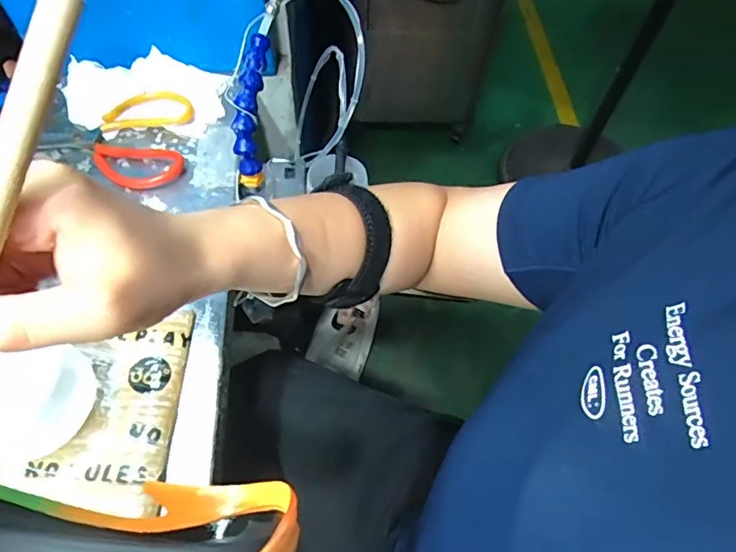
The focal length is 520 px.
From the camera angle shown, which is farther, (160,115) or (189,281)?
(160,115)

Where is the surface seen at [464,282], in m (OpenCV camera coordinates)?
(0.064, 0.005, 0.346)

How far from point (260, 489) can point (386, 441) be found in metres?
0.260

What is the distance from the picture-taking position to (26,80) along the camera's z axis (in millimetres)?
152

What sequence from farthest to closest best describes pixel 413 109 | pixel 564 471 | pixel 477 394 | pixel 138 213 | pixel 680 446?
pixel 413 109, pixel 477 394, pixel 138 213, pixel 564 471, pixel 680 446

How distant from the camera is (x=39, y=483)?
1.281 ft

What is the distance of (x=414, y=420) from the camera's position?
1.678 feet

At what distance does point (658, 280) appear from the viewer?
19.1 cm

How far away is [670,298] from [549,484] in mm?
79

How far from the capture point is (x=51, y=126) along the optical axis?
23.80 inches

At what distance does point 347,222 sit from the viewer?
30.1cm

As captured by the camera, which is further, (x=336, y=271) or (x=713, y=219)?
(x=336, y=271)

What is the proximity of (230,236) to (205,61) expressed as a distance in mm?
498

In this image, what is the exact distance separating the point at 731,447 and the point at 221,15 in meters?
0.628

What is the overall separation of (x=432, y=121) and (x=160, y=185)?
4.420 feet

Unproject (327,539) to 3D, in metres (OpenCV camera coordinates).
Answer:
(-0.037, 0.239, 0.473)

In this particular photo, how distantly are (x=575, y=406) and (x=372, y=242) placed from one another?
0.152 m

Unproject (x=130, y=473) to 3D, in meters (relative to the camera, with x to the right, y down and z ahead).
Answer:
(-0.181, 0.151, 0.397)

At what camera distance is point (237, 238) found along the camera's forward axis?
9.55 inches

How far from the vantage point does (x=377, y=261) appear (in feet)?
1.044

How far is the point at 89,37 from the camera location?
0.612 m

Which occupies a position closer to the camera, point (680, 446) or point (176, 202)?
point (680, 446)

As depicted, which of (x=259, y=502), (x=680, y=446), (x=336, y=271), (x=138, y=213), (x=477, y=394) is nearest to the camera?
(x=680, y=446)
